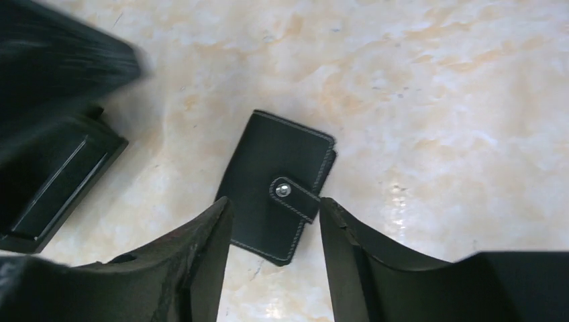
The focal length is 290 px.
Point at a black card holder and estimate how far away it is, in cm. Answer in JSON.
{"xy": [281, 162], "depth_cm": 22.6}
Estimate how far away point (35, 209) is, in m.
0.218
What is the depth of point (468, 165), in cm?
22.6
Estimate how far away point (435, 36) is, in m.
0.236
